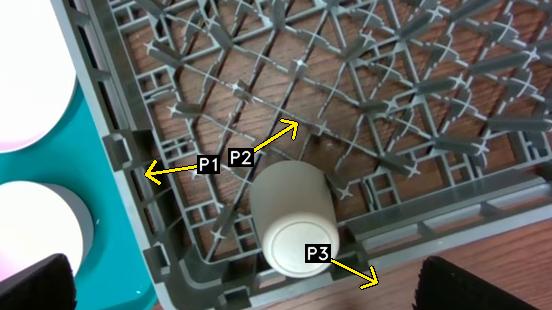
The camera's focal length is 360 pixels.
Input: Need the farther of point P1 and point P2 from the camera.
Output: Point P2.
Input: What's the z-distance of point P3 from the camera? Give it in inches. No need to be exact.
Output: Roughly 15 inches.
